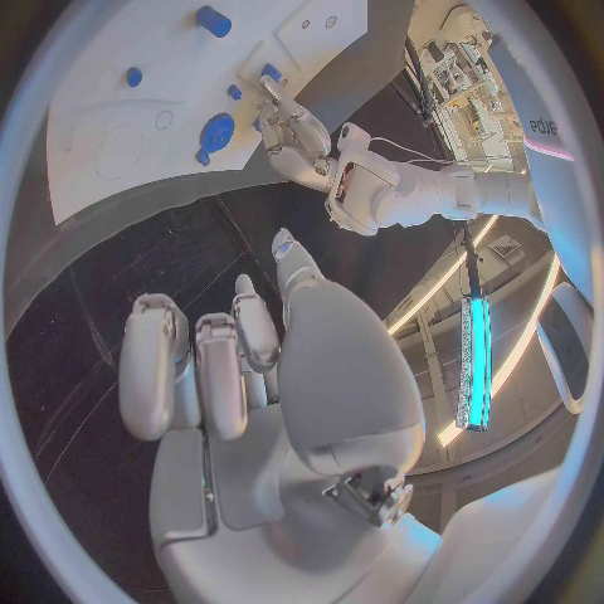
* **camera depth of point 446,334:** 220.4 cm
* **point 195,272/point 433,301 farther from lens:** point 433,301
* **distance from camera to point 434,352:** 193.9 cm
